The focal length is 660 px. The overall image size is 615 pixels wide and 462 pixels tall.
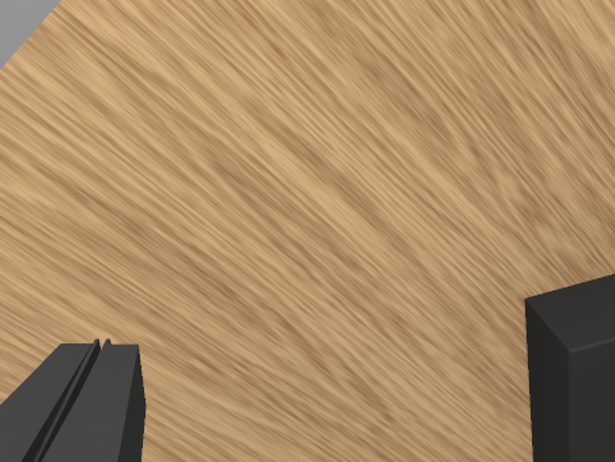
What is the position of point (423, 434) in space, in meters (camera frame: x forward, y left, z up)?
(0.251, -0.044, -0.077)

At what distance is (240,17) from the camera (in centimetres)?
17.4

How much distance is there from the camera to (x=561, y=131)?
0.667ft

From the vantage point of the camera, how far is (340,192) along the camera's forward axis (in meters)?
0.201

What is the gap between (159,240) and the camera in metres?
0.198

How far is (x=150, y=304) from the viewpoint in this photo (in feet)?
0.680

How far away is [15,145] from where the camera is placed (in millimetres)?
179

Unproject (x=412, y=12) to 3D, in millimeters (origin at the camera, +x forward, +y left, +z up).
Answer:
(180, -29, 60)

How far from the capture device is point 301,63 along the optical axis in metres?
0.181

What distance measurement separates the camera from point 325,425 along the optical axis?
9.50 inches

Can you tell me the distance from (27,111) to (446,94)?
115mm

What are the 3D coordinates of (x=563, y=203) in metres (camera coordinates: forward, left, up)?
(0.215, -0.085, 0.009)

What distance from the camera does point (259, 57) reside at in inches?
7.05
